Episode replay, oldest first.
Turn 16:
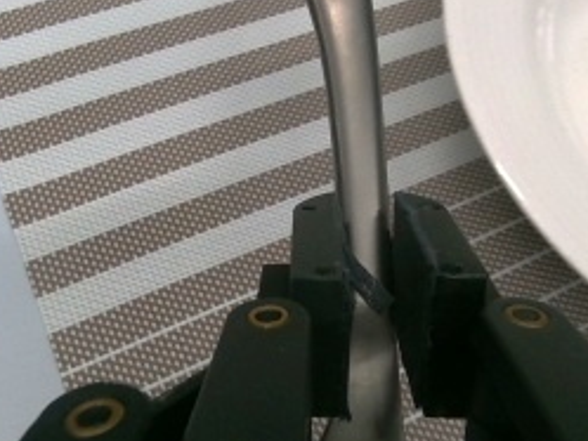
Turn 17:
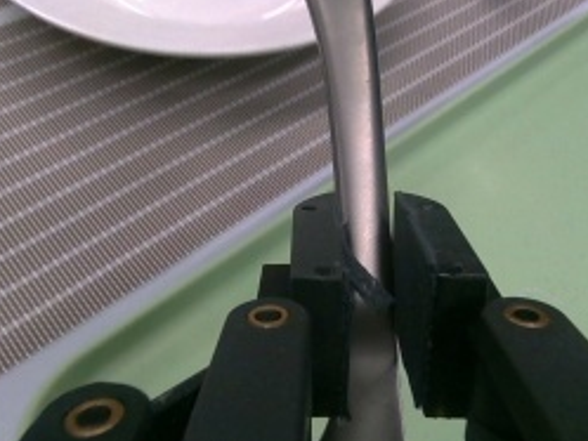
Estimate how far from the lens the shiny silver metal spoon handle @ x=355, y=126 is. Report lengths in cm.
Approximately 10.2 cm
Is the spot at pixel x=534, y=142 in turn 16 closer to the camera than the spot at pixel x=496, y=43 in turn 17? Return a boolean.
True
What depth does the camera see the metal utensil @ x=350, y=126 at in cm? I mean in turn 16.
Approximately 10.0 cm
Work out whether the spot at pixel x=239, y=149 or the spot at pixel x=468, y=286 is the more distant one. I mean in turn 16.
The spot at pixel x=239, y=149
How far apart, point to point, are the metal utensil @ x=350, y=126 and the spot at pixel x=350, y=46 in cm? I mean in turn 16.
Approximately 1.5 cm
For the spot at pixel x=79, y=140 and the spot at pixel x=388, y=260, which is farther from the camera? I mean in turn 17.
The spot at pixel x=79, y=140
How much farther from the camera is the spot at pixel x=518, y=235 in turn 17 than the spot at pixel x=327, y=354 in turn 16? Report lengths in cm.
12.8 cm
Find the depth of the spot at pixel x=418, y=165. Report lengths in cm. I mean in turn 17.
Approximately 22.1 cm
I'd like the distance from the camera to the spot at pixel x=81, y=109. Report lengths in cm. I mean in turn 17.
Approximately 22.2 cm
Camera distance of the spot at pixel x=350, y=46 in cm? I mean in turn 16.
Approximately 9.9 cm
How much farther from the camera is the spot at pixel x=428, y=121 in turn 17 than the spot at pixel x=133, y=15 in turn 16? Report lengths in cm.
3.7 cm
